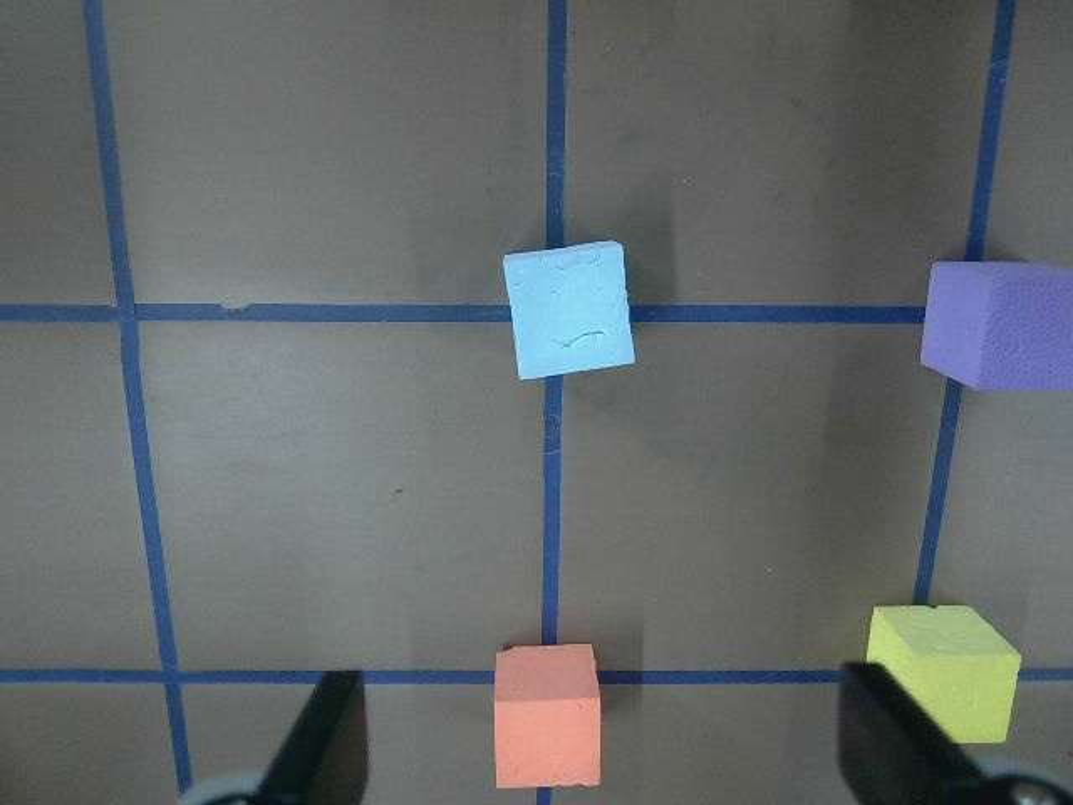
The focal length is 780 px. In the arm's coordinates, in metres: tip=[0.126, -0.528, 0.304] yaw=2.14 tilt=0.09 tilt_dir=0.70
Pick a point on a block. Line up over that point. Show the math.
Block: pixel (545, 683)
Going straight down, the gripper lands at: (555, 399)
Error right in the picture ≈ -0.010 m
Error up in the picture ≈ -0.167 m
Picture right, in the arm's axes = (cos(yaw), sin(yaw)) = (cos(2.14), sin(2.14)) = (-0.539, 0.842)
Picture up, in the arm's axes = (-sin(yaw), cos(yaw)) = (-0.842, -0.539)
Move = error right × picture right + error up × picture up = -0.010 × (-0.539, 0.842) + (-0.167) × (-0.842, -0.539) = (0.146, 0.082) m
Target = tip + move = (0.126, -0.528) + (0.146, 0.082) = (0.272, -0.446) m
Length of the move = √(0.146² + 0.082²) = 0.167 m
Lined up before the move (within 0.02 m)? 0.167 ≥ 0.02, so no
